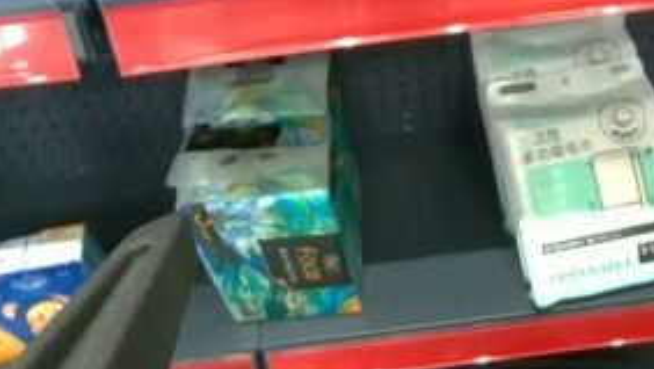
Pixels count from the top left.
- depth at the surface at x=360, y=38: 475 millimetres
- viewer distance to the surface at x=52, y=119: 930 millimetres
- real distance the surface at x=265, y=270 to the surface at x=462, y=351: 214 millimetres
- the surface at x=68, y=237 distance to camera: 722 millimetres
